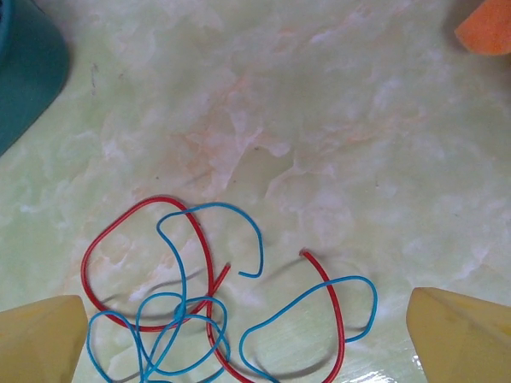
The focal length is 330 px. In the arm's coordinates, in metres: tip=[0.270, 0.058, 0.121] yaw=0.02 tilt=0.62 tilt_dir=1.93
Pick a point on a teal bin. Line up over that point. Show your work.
Teal bin: pixel (16, 53)
Going straight down, the gripper lands at: (289, 264)
Error right in the picture ≈ -0.147 m
Error up in the picture ≈ 0.128 m
Picture right, in the arm's axes = (cos(yaw), sin(yaw)) = (cos(0.02), sin(0.02)) = (1.000, 0.020)
Picture up, in the arm's axes = (-sin(yaw), cos(yaw)) = (-0.020, 1.000)
Move = error right × picture right + error up × picture up = -0.147 × (1.000, 0.020) + 0.128 × (-0.020, 1.000) = (-0.150, 0.125) m
New position = tip + move = (0.270, 0.058) + (-0.150, 0.125) = (0.120, 0.183) m
Length of the move = √((-0.150)² + 0.125²) = 0.195 m
Lined up already (within 0.02 m)? 0.195 ≥ 0.02, so no
